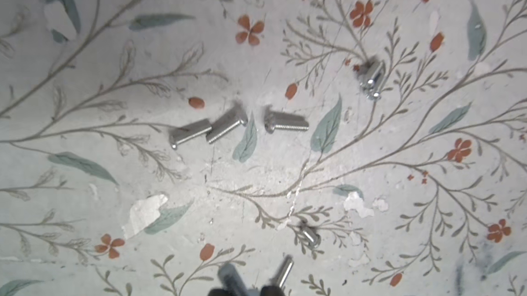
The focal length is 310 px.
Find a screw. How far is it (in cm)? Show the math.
Position in the image: (200, 127)
Edge pixels: (170, 142), (208, 121)
Apparent size = √((208 − 170)² + (142 − 121)²) = 43 px
True size ≈ 2.2 cm
Distance from the camera = focal length × true size ÷ apparent size = 310 × 2.2 ÷ 43 = 15.9 cm
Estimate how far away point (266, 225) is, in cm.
17.9
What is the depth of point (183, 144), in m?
0.158
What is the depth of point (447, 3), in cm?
15.5
